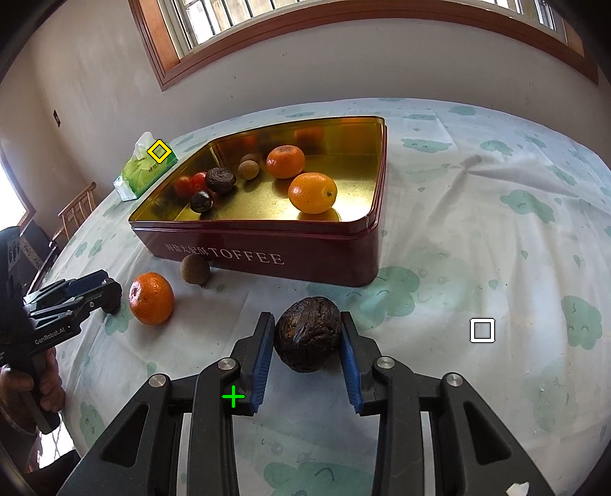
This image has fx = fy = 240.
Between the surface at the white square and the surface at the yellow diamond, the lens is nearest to the surface at the white square.
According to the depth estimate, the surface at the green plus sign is 64 millimetres from the camera.
